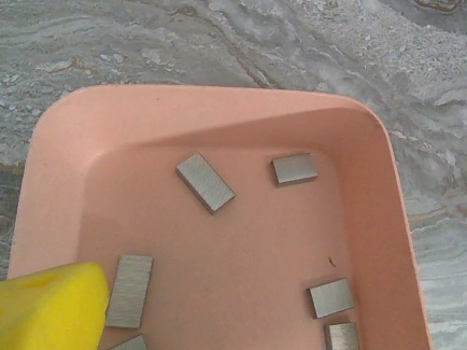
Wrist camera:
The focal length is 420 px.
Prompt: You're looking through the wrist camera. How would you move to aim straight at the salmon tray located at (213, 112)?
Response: 3.5 cm left and 0.3 cm up should do it.

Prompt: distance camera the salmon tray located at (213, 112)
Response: Depth: 17.2 cm.

